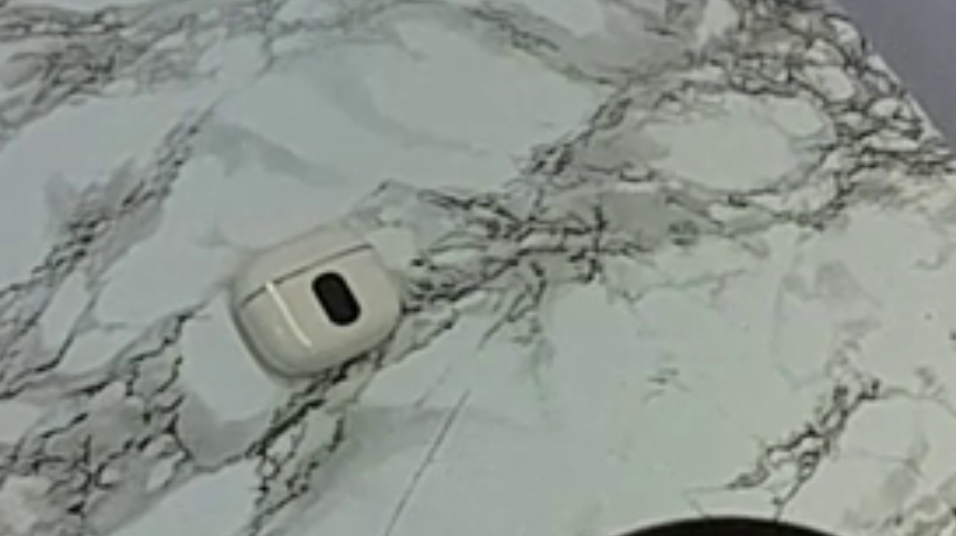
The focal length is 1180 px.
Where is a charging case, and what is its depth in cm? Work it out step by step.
Position in the image: (320, 306)
Edges: (247, 337), (388, 267)
Size in pixels = sqrt((388 - 247)**2 + (337 - 267)**2) = 157 px
Actual size ~ 5.4 cm
Depth = focal length * actual size / size in pixels = 1180 * 5.4 / 157 = 40.6 cm
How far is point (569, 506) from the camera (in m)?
0.408
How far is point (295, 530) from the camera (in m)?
0.356
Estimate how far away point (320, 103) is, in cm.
44.4
